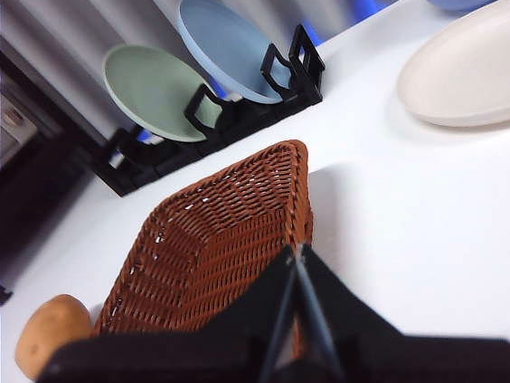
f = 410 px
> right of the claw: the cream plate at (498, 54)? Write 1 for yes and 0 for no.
1
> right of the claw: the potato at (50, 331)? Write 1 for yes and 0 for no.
0
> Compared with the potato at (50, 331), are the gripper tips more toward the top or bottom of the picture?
Top.
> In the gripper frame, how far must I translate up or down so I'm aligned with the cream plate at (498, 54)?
36 millimeters up.
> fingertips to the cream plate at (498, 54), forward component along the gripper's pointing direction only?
Roughly 334 millimeters.
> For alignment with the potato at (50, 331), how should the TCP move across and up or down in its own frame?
234 millimeters left, 206 millimeters down.
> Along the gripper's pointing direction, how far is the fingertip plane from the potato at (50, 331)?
Roughly 204 millimeters.
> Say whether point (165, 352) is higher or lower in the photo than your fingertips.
Lower.
